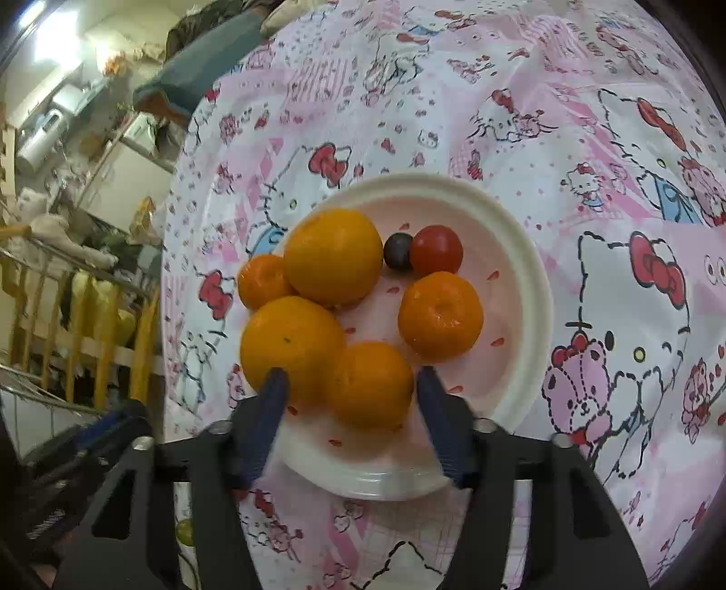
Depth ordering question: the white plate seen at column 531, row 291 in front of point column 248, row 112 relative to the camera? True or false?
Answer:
true
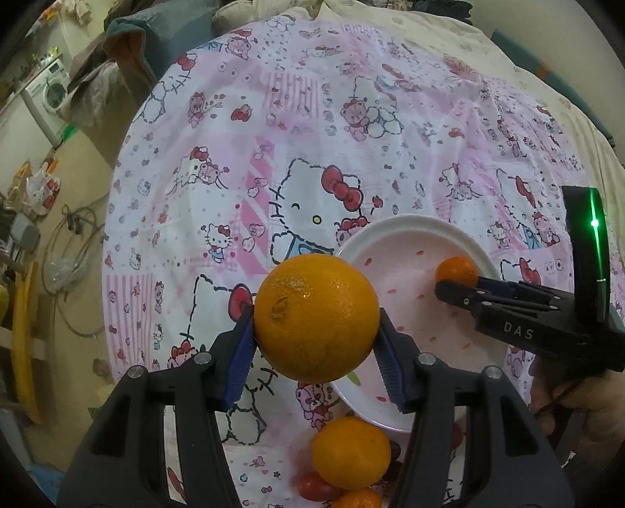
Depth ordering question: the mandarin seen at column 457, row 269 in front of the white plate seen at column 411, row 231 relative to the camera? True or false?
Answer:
true
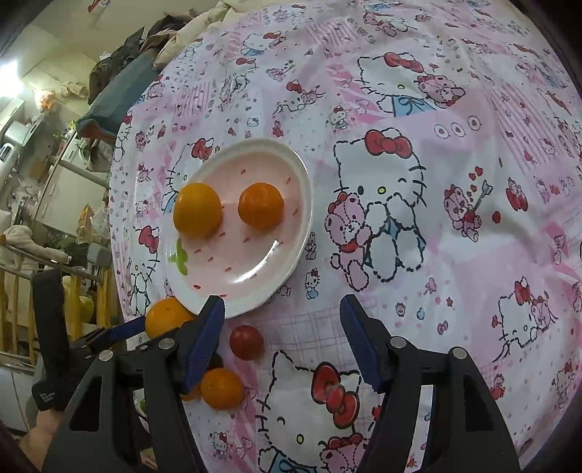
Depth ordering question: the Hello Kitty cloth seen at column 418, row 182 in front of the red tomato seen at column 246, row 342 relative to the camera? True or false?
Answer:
true
